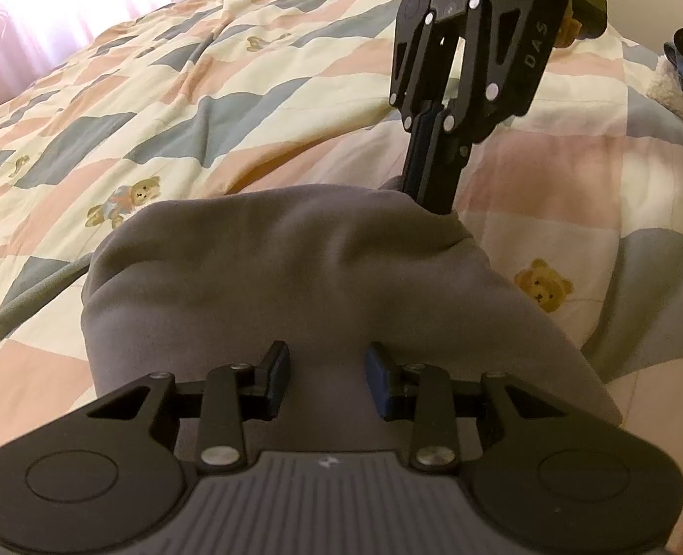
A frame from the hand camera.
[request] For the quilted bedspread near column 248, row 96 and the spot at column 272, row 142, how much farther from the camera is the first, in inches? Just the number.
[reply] 2.5
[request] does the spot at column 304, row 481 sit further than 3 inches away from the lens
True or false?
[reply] false
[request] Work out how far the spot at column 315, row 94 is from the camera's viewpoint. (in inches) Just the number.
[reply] 13.5
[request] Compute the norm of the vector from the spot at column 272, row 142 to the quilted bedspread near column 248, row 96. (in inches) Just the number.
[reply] 4.6
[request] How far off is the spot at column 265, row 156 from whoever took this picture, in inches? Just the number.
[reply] 11.8
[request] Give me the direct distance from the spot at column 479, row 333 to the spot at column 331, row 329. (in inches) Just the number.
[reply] 2.4
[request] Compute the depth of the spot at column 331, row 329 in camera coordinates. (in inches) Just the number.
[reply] 5.8
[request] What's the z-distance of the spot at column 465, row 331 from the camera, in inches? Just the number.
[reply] 5.6
